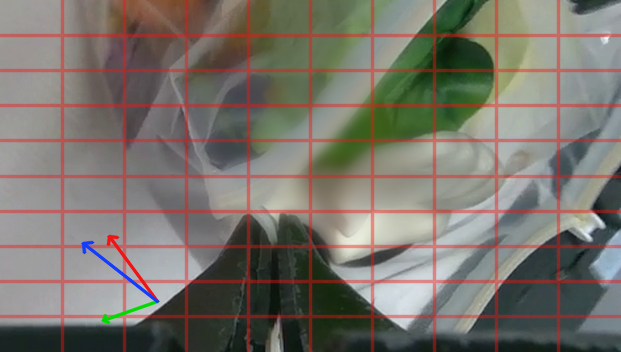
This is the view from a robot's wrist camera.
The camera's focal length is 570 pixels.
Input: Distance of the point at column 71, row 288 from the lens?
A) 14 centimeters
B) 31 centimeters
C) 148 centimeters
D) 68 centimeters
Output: B) 31 centimeters
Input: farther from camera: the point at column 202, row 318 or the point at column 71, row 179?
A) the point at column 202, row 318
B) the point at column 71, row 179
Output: B) the point at column 71, row 179
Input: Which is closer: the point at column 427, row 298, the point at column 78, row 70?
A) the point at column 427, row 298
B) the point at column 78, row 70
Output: B) the point at column 78, row 70
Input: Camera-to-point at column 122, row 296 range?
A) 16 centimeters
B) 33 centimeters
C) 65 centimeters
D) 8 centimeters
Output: B) 33 centimeters
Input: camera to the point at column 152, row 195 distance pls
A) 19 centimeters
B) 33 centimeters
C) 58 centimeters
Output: B) 33 centimeters
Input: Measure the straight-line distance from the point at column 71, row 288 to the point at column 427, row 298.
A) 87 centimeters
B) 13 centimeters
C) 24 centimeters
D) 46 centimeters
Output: C) 24 centimeters
